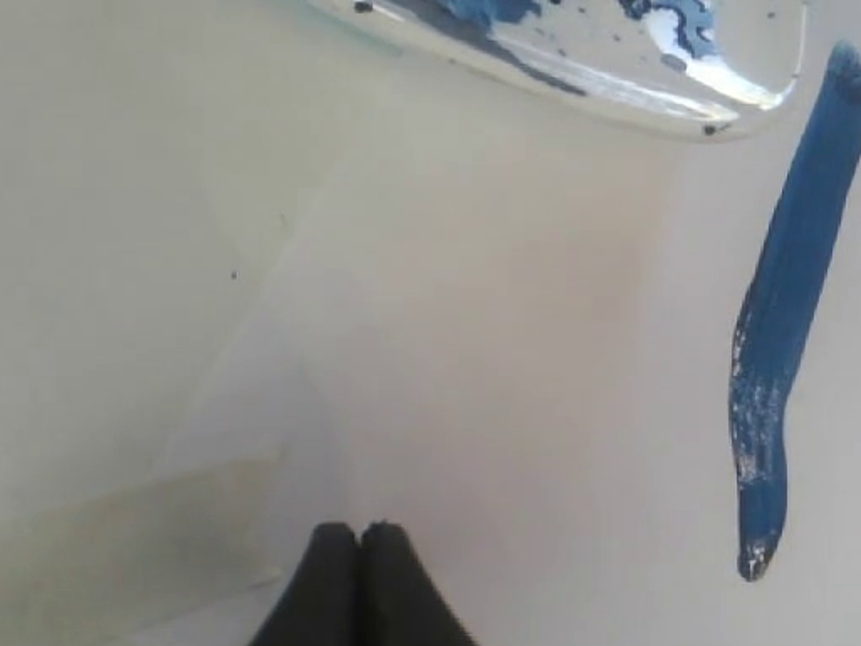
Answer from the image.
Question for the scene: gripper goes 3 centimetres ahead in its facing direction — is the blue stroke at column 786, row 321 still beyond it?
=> yes
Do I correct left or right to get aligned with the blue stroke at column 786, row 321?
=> right
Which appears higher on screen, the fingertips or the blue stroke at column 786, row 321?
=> the blue stroke at column 786, row 321
